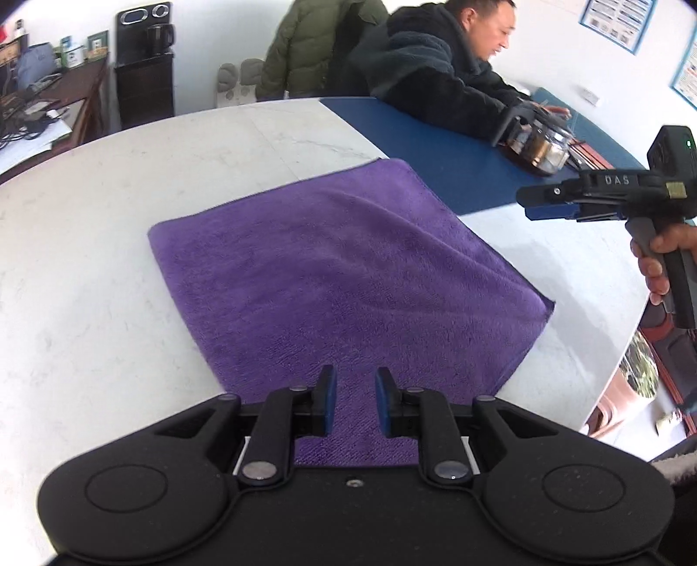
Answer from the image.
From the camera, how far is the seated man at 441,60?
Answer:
Roughly 59.2 cm.
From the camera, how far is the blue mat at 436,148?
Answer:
Roughly 52.7 cm.
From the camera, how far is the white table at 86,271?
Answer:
Roughly 22.5 cm.
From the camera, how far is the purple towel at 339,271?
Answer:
Roughly 28.3 cm.
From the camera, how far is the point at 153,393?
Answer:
Roughly 18.4 cm.
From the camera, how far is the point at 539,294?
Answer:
Roughly 34.1 cm.
